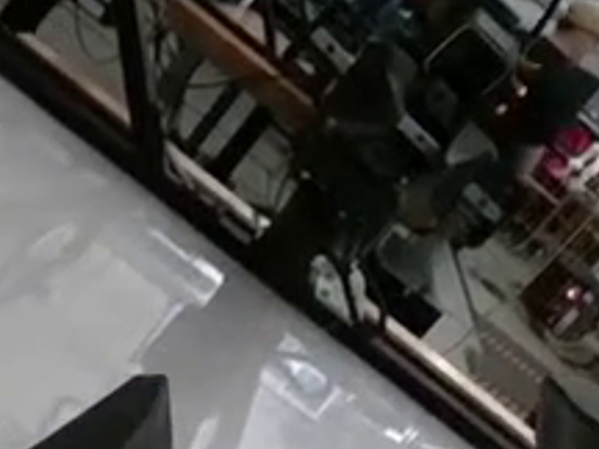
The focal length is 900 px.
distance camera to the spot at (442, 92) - 24 in
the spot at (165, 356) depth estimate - 20 in
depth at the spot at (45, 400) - 16 in
